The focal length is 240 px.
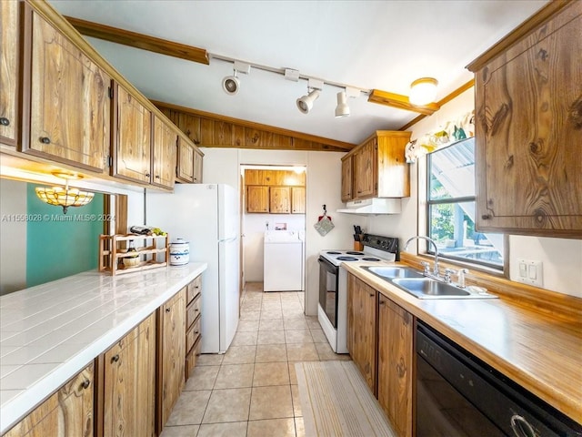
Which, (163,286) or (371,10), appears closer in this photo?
(371,10)

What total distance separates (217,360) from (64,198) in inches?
71.6

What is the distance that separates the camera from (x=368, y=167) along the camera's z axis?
2.45 metres

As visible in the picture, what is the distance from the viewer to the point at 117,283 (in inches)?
62.0

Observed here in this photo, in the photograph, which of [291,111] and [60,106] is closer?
[60,106]

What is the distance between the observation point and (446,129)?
1656 mm

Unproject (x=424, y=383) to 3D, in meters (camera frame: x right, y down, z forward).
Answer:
(0.63, 0.79, 1.12)

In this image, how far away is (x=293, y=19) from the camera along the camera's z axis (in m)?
1.33

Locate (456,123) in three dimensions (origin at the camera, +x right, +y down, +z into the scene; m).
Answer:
(1.09, -0.63, 1.56)

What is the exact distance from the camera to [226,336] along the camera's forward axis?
2371 mm

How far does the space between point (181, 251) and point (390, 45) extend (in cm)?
221

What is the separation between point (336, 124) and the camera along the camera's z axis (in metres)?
2.66

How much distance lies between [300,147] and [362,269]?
1.95m

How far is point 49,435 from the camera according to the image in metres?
0.68

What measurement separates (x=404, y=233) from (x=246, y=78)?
6.85 feet

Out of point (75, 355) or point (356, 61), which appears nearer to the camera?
point (75, 355)

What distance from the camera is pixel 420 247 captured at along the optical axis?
2.20 m

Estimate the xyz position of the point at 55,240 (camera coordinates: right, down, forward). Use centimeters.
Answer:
(-163, 15, 163)

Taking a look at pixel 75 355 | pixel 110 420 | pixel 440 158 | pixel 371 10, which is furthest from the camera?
pixel 440 158

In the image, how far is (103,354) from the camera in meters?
0.90

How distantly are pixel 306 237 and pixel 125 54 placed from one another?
2.60 meters

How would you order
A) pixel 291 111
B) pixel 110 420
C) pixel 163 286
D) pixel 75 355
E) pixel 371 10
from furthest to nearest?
pixel 291 111
pixel 163 286
pixel 371 10
pixel 110 420
pixel 75 355

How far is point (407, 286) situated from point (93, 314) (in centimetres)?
190
